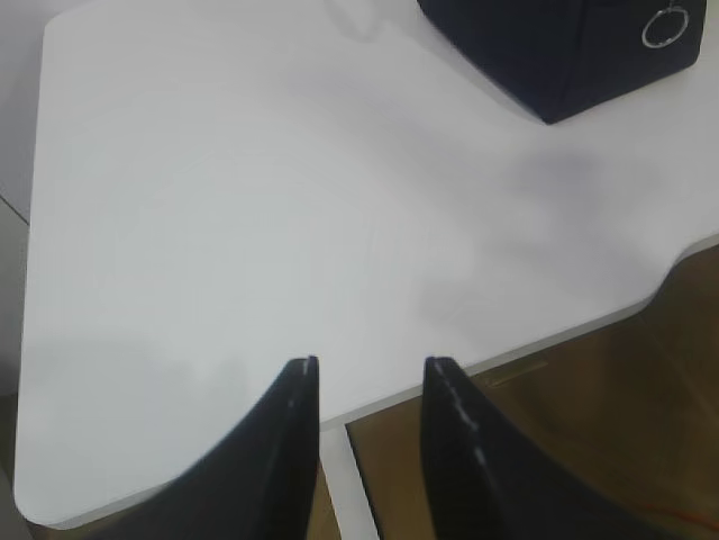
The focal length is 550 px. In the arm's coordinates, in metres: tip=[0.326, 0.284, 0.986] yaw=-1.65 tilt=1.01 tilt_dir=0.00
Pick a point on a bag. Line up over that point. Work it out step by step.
Bag: at (565, 55)
Where the gripper would land: below the image
Error right in the image ≈ 0.123 m
Error up in the image ≈ 0.300 m
Image right, in the arm's axes = (cos(yaw), sin(yaw)) = (cos(-1.65), sin(-1.65)) = (-0.079, -0.997)
Image up, in the arm's axes = (-sin(yaw), cos(yaw)) = (0.997, -0.079)
Move = error right * image right + error up * image up = 0.123 * (-0.079, -0.997) + 0.300 * (0.997, -0.079) = (0.289, -0.146) m
Target = tip + move = (0.326, 0.284) + (0.289, -0.146) = (0.615, 0.138) m
Length of the move = sqrt(0.289^2 + (-0.146)^2) = 0.324 m
Lined up to begin with (within 0.02 m)? 0.324 >= 0.02, so no
